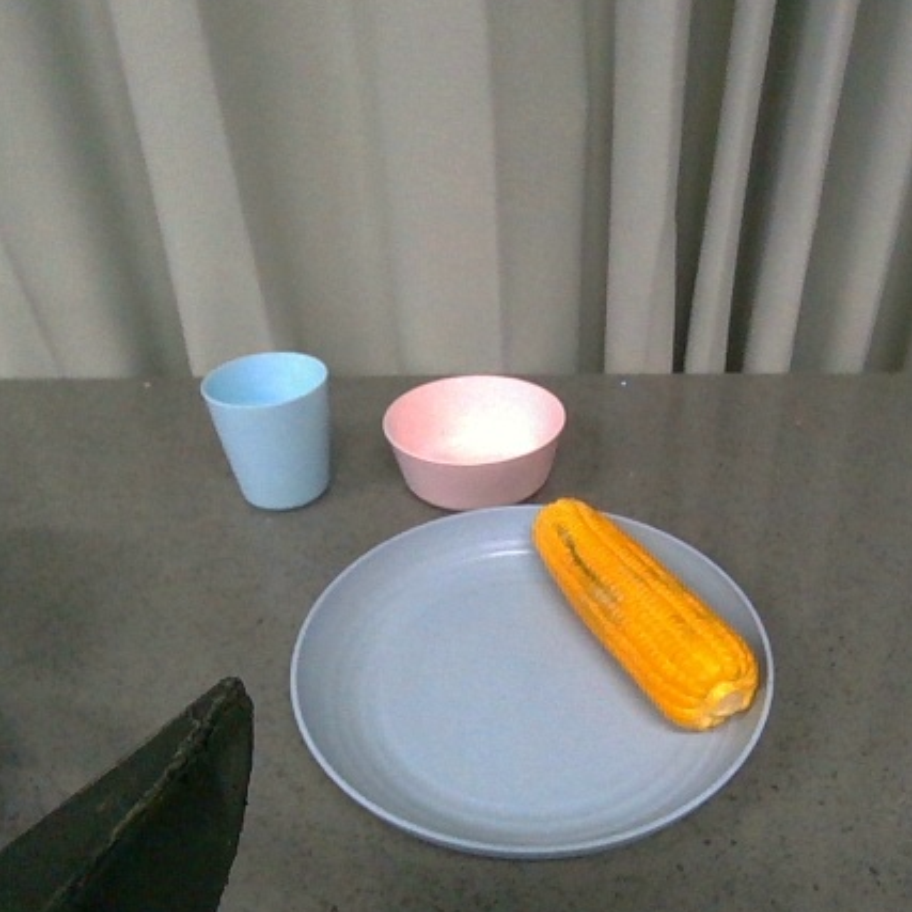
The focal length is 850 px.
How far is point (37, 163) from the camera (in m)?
0.627
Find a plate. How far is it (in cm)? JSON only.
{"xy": [460, 701], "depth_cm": 40.8}
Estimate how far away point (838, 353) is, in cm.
73.1
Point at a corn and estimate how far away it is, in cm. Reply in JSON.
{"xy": [684, 656], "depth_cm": 37.6}
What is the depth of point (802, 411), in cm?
67.7
